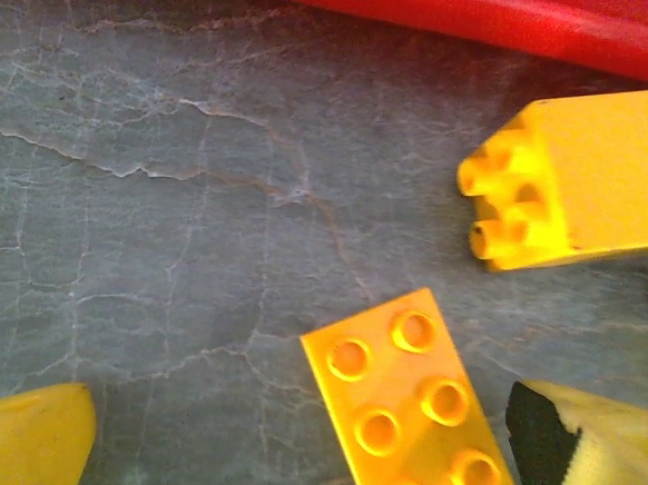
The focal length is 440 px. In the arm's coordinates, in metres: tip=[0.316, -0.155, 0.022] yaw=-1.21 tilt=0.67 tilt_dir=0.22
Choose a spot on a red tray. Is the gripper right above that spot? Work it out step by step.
Red tray: at (591, 20)
Spot straight below the gripper: (292, 398)
Offset right in the image ≈ 0.060 m
Offset up in the image ≈ 0.076 m
Image right, in the arm's axes = (cos(yaw), sin(yaw)) = (cos(-1.21), sin(-1.21)) = (0.353, -0.936)
Image up, in the arm's axes = (-sin(yaw), cos(yaw)) = (0.936, 0.353)
Move = offset right * image right + offset up * image up = 0.060 * (0.353, -0.936) + 0.076 * (0.936, 0.353) = (0.092, -0.029) m
Goal = tip + move = (0.316, -0.155) + (0.092, -0.029) = (0.408, -0.184) m
Distance to move = sqrt(0.092^2 + (-0.029)^2) = 0.096 m
Lined up (within 0.02 m)? 0.096 >= 0.02, so no
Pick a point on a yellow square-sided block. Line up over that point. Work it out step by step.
Yellow square-sided block: at (419, 445)
Spot straight below the gripper: (292, 398)
Offset right in the image ≈ 0.026 m
Offset up in the image ≈ -0.009 m
Image right, in the arm's axes = (cos(yaw), sin(yaw)) = (cos(-1.21), sin(-1.21)) = (0.353, -0.936)
Image up, in the arm's axes = (-sin(yaw), cos(yaw)) = (0.936, 0.353)
Move = offset right * image right + offset up * image up = 0.026 * (0.353, -0.936) + (-0.009) * (0.936, 0.353) = (0.001, -0.028) m
Goal = tip + move = (0.316, -0.155) + (0.001, -0.028) = (0.317, -0.183) m
Distance to move = sqrt(0.001^2 + (-0.028)^2) = 0.028 m
Lined up before moving (within 0.02 m)? 0.028 >= 0.02, so no
